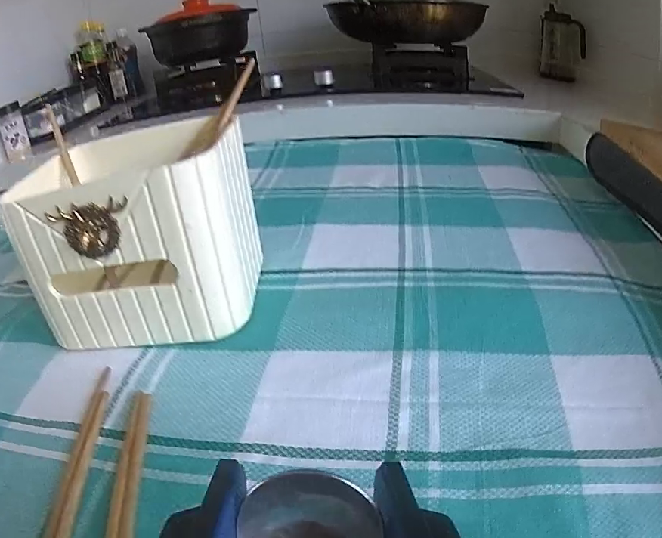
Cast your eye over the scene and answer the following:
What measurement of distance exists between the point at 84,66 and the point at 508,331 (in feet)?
3.862

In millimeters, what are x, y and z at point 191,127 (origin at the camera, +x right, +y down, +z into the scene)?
(-108, -115, 346)

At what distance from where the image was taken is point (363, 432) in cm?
23.0

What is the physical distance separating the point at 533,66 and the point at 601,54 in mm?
272

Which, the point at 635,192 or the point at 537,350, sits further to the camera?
the point at 635,192

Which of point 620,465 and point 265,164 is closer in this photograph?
point 620,465

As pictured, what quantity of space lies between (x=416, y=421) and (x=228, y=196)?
0.574ft

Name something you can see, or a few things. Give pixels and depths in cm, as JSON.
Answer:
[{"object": "pot", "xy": [199, 27], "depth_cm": 80.7}, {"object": "wok", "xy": [407, 16], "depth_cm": 72.5}, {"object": "metal spoon", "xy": [313, 537], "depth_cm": 8.6}, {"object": "box", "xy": [150, 250], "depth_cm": 26.5}, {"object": "teal checked cloth", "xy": [468, 318], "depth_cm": 30.4}]

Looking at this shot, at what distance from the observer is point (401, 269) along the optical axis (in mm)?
363

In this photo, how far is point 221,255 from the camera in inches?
11.05

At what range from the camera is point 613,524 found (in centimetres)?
16.4

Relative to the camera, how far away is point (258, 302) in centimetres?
34.0

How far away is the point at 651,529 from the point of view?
0.157 meters

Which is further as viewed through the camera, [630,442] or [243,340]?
[243,340]

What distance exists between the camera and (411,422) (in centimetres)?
23.4

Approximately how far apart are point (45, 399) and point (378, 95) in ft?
2.094

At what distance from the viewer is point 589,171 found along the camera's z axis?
0.551 metres

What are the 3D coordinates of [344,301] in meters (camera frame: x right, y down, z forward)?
(0.009, 0.023, 0.333)
